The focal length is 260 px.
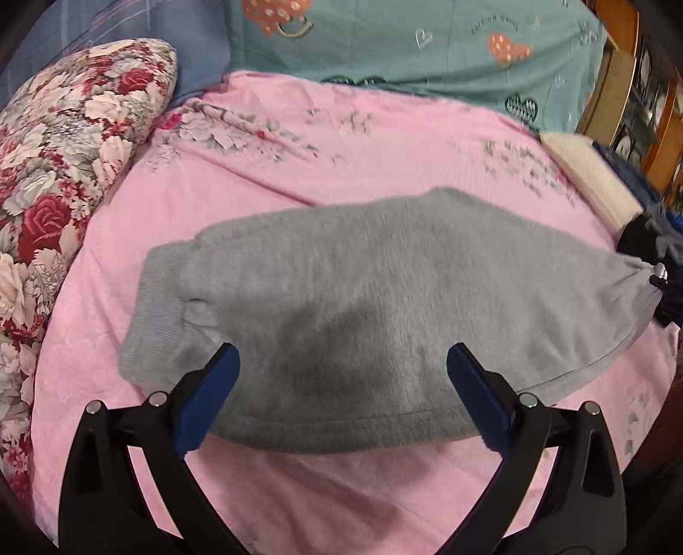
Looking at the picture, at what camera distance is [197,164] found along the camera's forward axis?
0.27m

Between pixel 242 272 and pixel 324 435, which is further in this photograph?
pixel 242 272

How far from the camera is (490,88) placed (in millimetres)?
507

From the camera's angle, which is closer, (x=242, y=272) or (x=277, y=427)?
(x=277, y=427)

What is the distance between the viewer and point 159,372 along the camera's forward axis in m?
0.10

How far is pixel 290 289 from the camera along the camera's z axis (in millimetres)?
153

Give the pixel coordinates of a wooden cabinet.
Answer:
[640,98]

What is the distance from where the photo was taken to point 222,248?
146 mm

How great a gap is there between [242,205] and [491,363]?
25.8cm

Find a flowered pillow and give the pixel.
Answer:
(64,179)

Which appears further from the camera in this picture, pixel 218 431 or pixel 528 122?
pixel 528 122

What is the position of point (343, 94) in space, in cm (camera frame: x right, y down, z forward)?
(0.5, -34.5, 42.5)

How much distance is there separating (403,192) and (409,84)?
423 millimetres

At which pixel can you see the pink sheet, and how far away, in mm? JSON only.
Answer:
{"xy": [298, 179], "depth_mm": 276}

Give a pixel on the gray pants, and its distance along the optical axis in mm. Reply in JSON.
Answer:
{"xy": [362, 308], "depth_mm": 160}

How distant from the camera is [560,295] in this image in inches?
7.85

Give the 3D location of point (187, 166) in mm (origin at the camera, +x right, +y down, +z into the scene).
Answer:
(-193, -132, 269)

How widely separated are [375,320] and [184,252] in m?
0.13

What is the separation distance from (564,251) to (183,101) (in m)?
0.68

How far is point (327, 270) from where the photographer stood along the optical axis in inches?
6.46

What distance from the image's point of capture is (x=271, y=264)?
0.15m

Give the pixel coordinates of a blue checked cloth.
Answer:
(128, 30)
